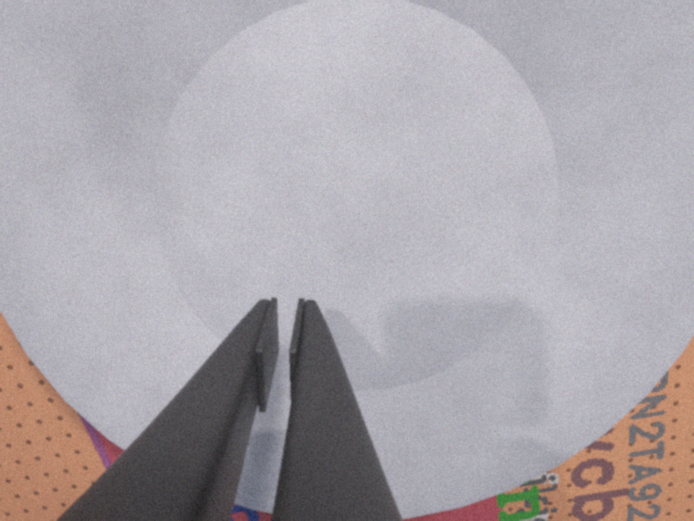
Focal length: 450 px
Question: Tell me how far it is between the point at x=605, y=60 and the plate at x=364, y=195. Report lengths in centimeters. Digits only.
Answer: 8

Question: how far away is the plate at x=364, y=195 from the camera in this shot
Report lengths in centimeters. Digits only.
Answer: 14

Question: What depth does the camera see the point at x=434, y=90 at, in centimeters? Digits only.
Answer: 13

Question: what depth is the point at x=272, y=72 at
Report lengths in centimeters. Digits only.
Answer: 13

